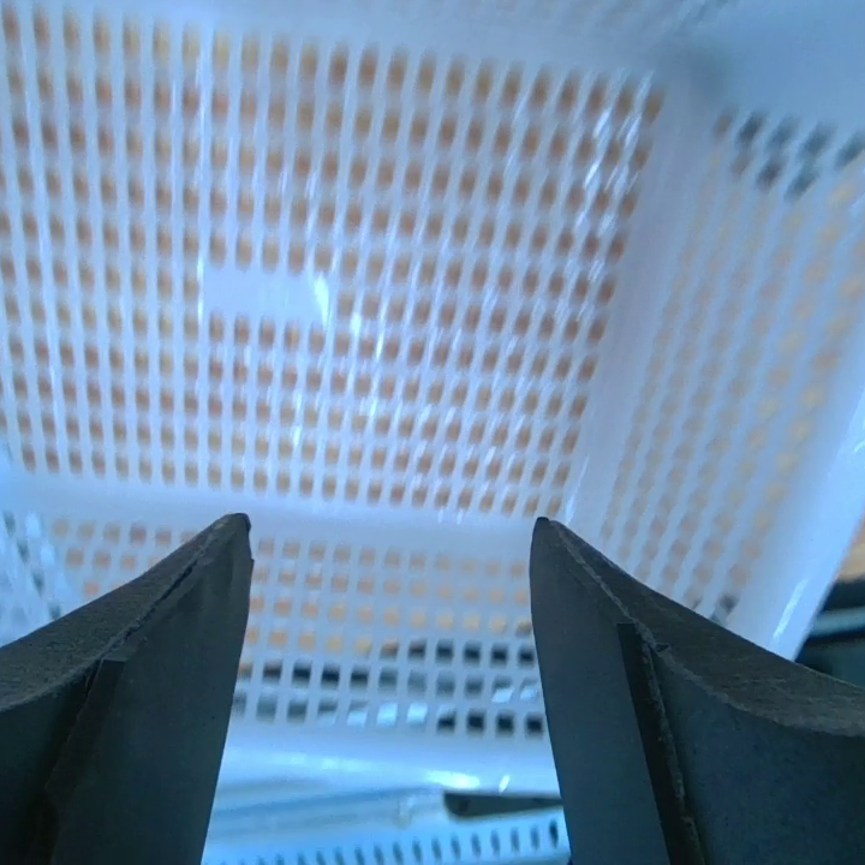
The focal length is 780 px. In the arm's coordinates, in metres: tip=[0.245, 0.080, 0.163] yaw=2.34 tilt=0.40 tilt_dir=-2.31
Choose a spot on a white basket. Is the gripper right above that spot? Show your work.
White basket: at (401, 274)
Where the gripper would land: (405, 295)
Gap right in the picture ≈ -0.001 m
Gap up in the picture ≈ 0.008 m
Picture right, in the arm's axes = (cos(yaw), sin(yaw)) = (cos(2.34), sin(2.34)) = (-0.696, 0.718)
Picture up, in the arm's axes = (-sin(yaw), cos(yaw)) = (-0.718, -0.696)
Move = gap right × picture right + gap up × picture up = -0.001 × (-0.696, 0.718) + 0.008 × (-0.718, -0.696) = (-0.005, -0.006) m
Target = tip + move = (0.245, 0.080) + (-0.005, -0.006) = (0.240, 0.074) m
Length of the move = √((-0.005)² + (-0.006)²) = 0.008 m
Lined up (within 0.02 m)? 0.008 < 0.02, so yes
